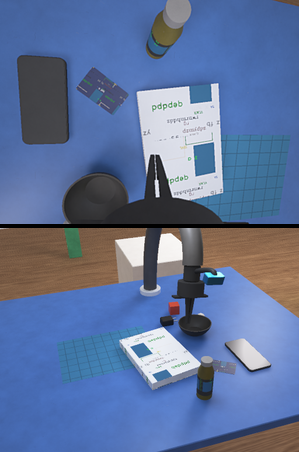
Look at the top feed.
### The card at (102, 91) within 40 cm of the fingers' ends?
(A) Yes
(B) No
A

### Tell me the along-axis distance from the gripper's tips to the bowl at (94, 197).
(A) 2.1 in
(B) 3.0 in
B

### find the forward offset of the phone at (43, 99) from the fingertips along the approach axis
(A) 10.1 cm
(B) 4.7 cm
A

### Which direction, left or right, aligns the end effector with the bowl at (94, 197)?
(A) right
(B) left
B

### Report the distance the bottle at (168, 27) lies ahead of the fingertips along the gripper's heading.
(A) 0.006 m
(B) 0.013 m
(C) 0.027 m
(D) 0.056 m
D

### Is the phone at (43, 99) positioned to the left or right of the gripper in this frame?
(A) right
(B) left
B

